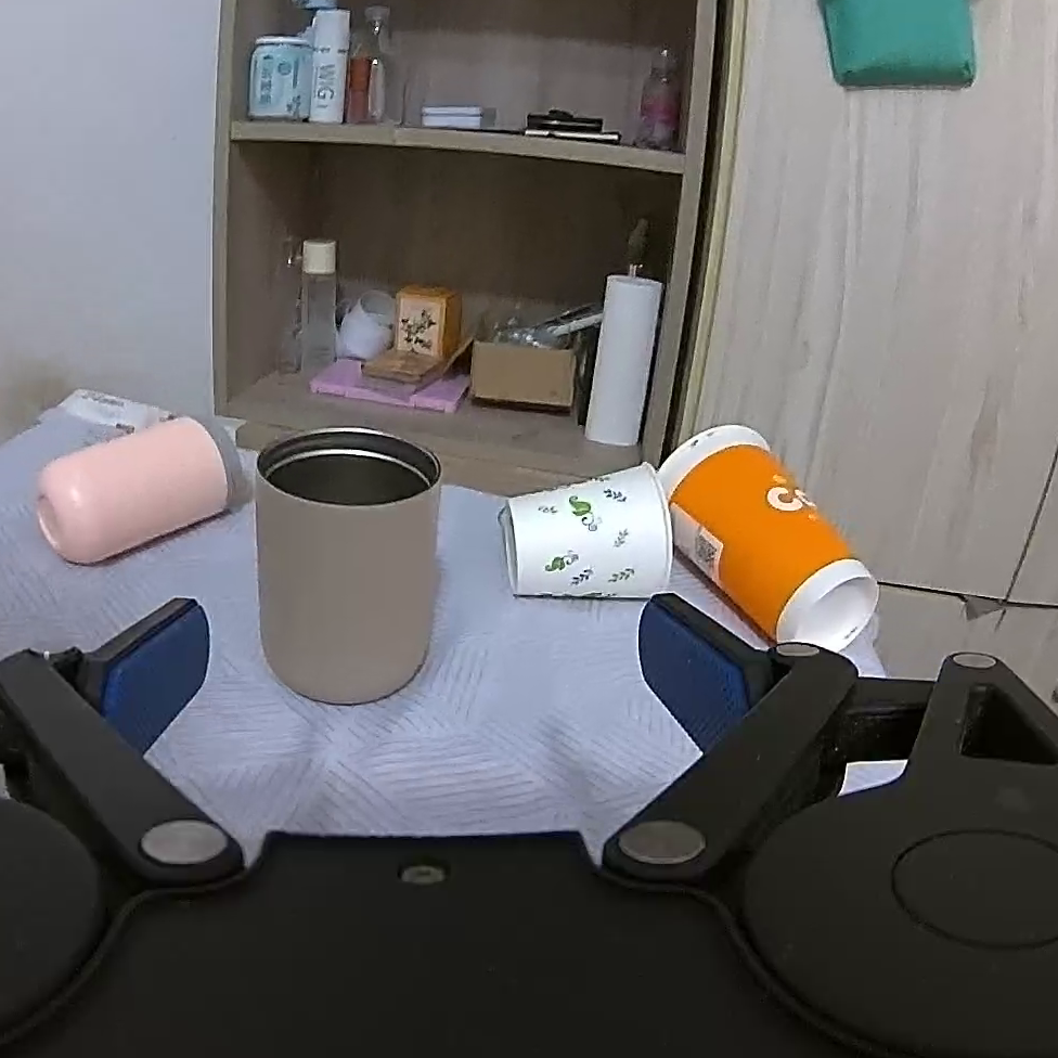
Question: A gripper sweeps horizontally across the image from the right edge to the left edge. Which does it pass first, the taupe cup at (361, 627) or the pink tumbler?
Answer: the taupe cup

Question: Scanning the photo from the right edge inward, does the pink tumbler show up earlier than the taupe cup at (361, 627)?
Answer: no

